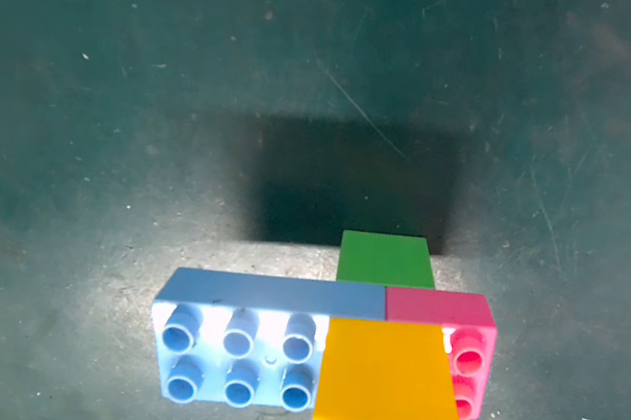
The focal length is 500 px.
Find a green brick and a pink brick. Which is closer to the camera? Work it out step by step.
Green brick: at (380, 259), depth ≈ 17.0 cm
Pink brick: at (459, 312), depth ≈ 14.3 cm
Comparison: 14.3 < 17.0
Answer: pink brick
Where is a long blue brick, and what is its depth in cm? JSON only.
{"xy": [240, 327], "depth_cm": 13.7}
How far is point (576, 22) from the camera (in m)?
0.167
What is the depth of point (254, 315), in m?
0.139
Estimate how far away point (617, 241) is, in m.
0.200
